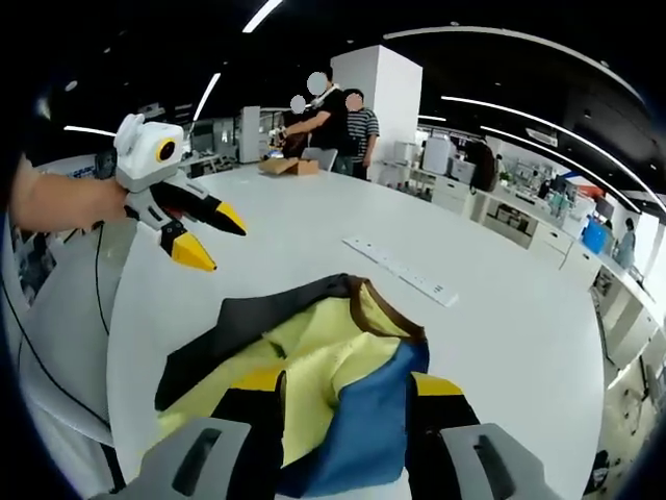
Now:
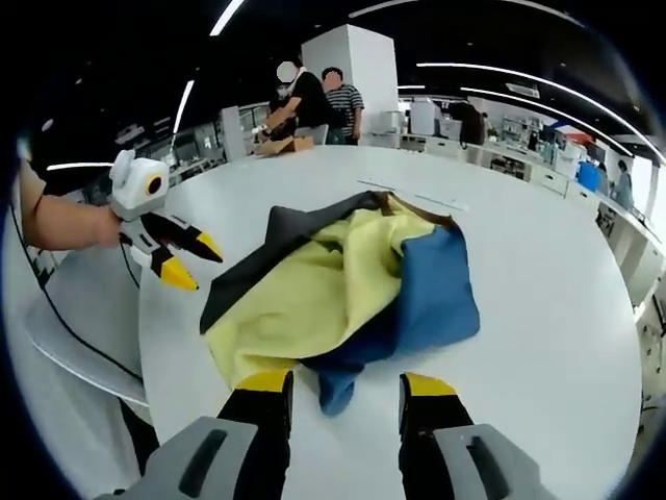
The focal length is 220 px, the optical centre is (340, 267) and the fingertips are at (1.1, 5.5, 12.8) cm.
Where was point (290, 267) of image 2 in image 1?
[234, 370]
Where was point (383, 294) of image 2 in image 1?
[306, 443]
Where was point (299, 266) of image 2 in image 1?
[242, 371]
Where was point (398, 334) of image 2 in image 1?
[305, 486]
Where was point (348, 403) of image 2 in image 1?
out of view
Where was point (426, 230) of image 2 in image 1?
[383, 358]
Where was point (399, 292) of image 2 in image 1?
[321, 444]
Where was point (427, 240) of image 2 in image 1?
[375, 376]
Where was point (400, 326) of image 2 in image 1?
[309, 480]
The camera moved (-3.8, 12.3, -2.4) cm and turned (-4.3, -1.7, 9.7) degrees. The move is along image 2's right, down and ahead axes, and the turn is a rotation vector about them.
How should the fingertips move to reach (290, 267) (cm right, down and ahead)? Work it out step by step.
Match in image 1: (234, 370)
Lens distortion: too large to triangulate
Estimated depth ≈ 24.8 cm
Right of the camera = (x − centre x) × depth ÷ focal length = (290 − 340) × 24.8 ÷ 220 = -5.6 cm
Down from the camera = (y − centre y) × depth ÷ focal length = (267 − 267) × 24.8 ÷ 220 = 0.0 cm
Offset = (right, down, depth) − fingertips = (-5.6, 0.0, 24.8) − (1.1, 5.5, 12.8) = (-6.7, -5.5, 12.0) cm
Between the fingers? no
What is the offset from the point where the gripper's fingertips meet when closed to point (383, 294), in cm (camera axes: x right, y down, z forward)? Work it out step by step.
Match in image 1: (306, 443)
Lens distortion: too large to triangulate
Estimated depth ≈ 18.5 cm
Right of the camera = (x − centre x) × depth ÷ focal length = (383 − 340) × 18.5 ÷ 220 = 3.6 cm
Down from the camera = (y − centre y) × depth ÷ focal length = (294 − 267) × 18.5 ÷ 220 = 2.3 cm
Offset = (right, down, depth) − fingertips = (3.6, 2.3, 18.5) − (1.1, 5.5, 12.8) = (2.5, -3.2, 5.7) cm
Between the fingers? no
